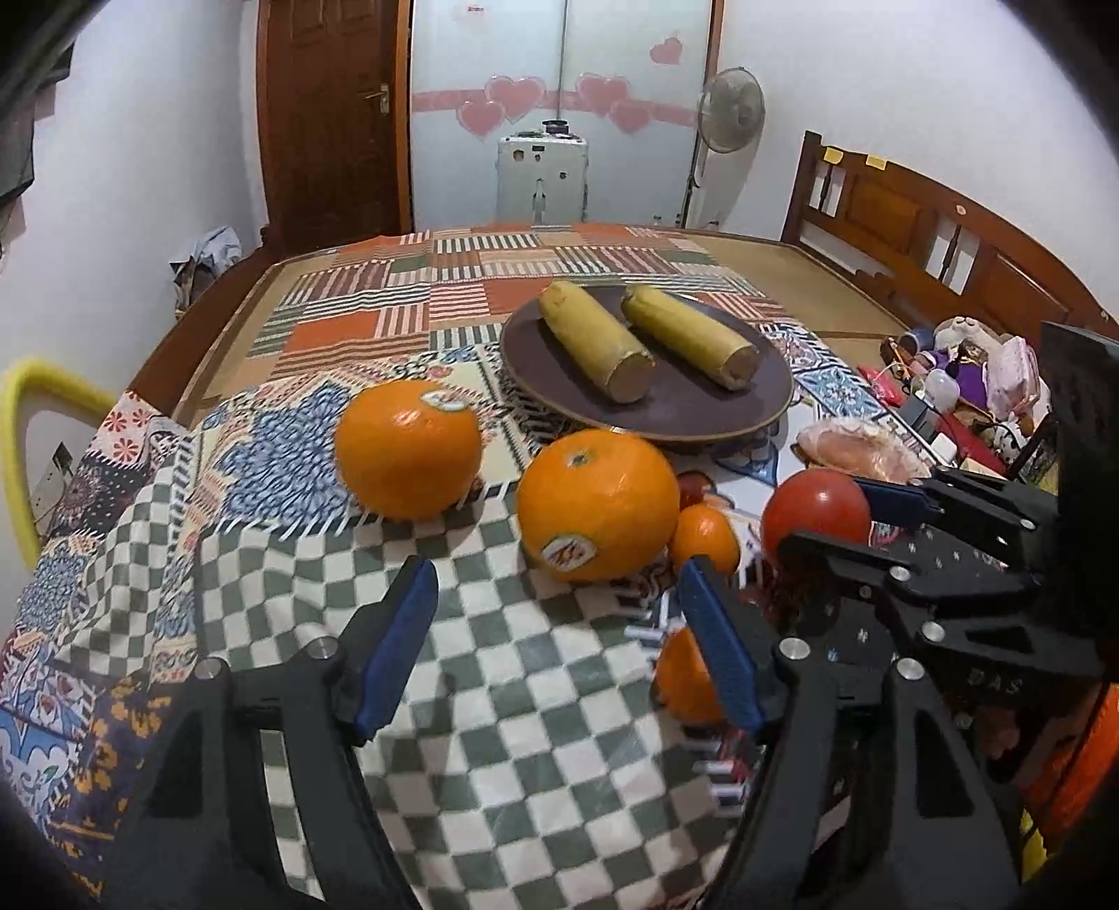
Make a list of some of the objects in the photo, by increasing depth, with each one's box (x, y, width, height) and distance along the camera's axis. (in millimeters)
- orange fruit: [655, 626, 70, 101]; 116 mm
- orange fruit: [516, 429, 163, 152]; 143 mm
- orange fruit: [669, 504, 72, 71]; 157 mm
- orange fruit: [335, 380, 148, 141]; 158 mm
- yellow corn cob piece: [539, 281, 116, 123]; 236 mm
- yellow corn cob piece: [622, 285, 138, 106]; 239 mm
- dark brown plate: [501, 286, 292, 158]; 252 mm
- white cabinet: [497, 132, 91, 93]; 1483 mm

